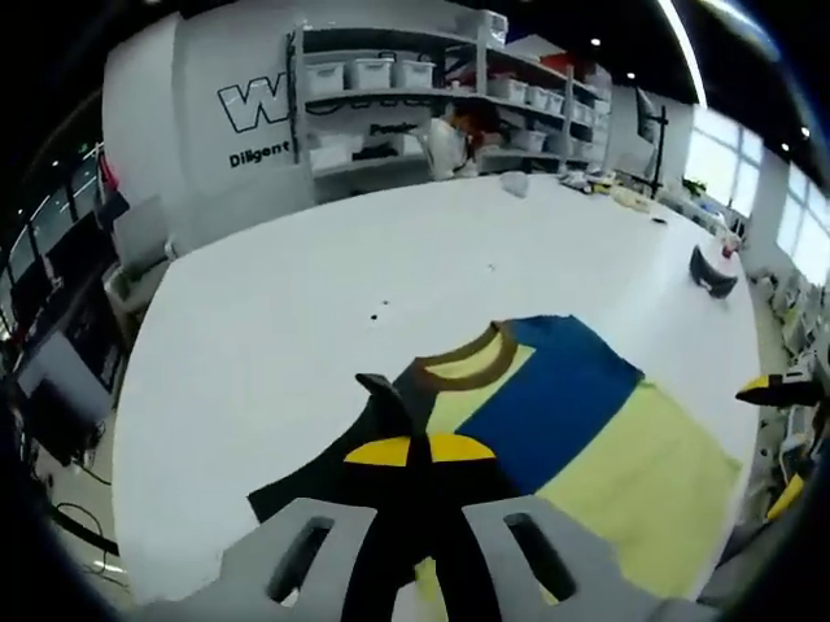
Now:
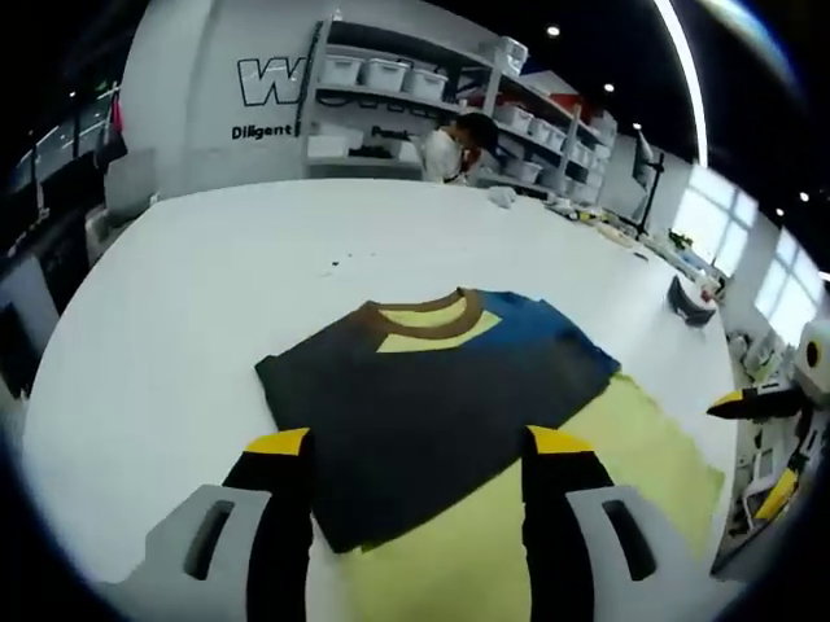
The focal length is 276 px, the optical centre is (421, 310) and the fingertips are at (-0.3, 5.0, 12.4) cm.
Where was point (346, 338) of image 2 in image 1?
[404, 402]
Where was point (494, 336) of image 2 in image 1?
[530, 369]
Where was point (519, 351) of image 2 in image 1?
[552, 382]
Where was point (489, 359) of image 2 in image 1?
[527, 397]
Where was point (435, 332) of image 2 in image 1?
[478, 379]
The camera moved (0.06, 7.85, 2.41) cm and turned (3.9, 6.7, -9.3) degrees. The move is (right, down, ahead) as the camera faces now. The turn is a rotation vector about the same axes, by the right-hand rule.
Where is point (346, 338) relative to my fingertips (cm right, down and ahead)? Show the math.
Same point in image 1: (404, 402)
Lens distortion: small
With the camera's turn undone = (404, 402) rotated by (-3.9, -6.7, 9.3) degrees = (354, 418)
Parallax in y = 418 - 338 = 80 px
Pixels from centre = 418 - 310 = 108 px
Depth = (focal length * move down - pixels from centre * move ahead) / parallax = (276 * 7.85 - 108 * 2.41) / 80 = (2166.6 - 260.28) / 80 = 1906.32 / 80 = 23.8 cm
Right of the camera ~ -6.7 cm
Down from the camera ~ 2.5 cm
From the fingertips = (right, down, depth) - fingertips = (-6.7, 2.5, 23.8) - (-0.3, 5.0, 12.4) = (-6.4, -2.5, 11.4) cm
Between the fingers? no
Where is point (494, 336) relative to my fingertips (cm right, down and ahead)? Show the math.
Same point in image 1: (530, 369)
Lens distortion: too large to triangulate
Depth by eye ~ 27.2 cm
Right of the camera ~ 7.4 cm
Down from the camera ~ 2.6 cm
From the fingertips = (right, down, depth) - fingertips = (7.4, 2.6, 27.2) - (-0.3, 5.0, 12.4) = (7.7, -2.4, 14.8) cm
Between the fingers? no
